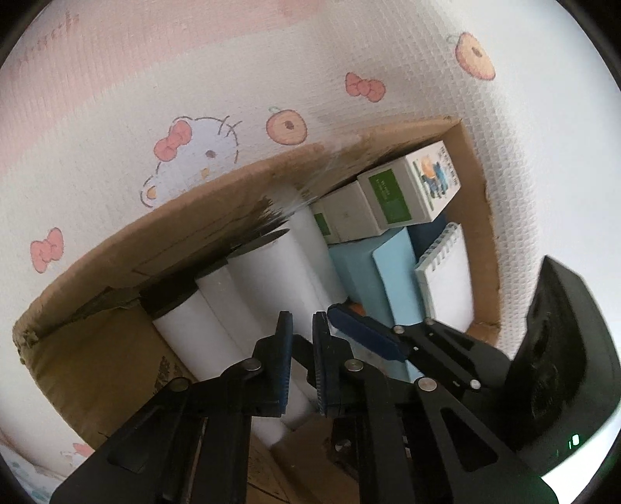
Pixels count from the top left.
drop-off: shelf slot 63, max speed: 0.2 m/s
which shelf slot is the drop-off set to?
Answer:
The drop-off is set to shelf slot 63.
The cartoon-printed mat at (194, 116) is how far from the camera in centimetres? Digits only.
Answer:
22.1
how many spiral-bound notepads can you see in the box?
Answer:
just one
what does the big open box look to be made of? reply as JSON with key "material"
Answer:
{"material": "cardboard"}
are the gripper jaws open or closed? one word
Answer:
Closed
